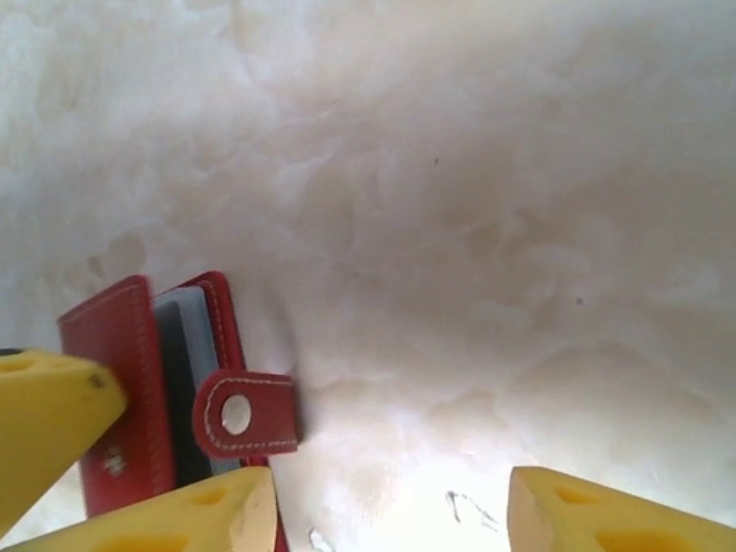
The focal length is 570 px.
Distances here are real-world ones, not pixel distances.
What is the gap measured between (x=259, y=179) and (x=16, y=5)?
18.3 centimetres

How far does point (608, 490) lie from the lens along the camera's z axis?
3.09 inches

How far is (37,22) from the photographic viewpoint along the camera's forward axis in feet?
0.845

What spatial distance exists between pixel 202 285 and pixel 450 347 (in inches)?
3.51

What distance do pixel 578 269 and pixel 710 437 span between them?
4.2 cm

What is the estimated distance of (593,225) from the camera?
12.2 centimetres

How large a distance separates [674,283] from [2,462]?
6.92 inches

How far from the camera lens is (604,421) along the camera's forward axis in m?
0.121

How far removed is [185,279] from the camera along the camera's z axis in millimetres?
201

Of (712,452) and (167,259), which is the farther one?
(167,259)

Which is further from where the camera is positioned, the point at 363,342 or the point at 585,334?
the point at 363,342

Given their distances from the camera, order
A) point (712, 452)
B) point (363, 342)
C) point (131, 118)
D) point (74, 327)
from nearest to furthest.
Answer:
point (712, 452)
point (363, 342)
point (74, 327)
point (131, 118)

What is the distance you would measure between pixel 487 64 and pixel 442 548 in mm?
120

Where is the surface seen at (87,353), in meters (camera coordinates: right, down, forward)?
(-0.091, 0.025, 0.187)

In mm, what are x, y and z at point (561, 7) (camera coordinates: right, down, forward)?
(43, -59, 125)

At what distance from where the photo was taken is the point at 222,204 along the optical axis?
189 mm

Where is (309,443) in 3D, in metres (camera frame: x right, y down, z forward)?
(-0.017, 0.049, 0.169)

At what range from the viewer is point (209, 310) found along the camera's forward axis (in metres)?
0.186

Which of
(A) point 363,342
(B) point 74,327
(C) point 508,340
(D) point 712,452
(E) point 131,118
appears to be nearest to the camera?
(D) point 712,452

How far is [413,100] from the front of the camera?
0.147 metres

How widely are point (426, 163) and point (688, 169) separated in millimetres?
60

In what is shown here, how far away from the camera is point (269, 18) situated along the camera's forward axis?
17.6 centimetres

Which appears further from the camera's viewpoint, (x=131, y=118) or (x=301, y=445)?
(x=131, y=118)
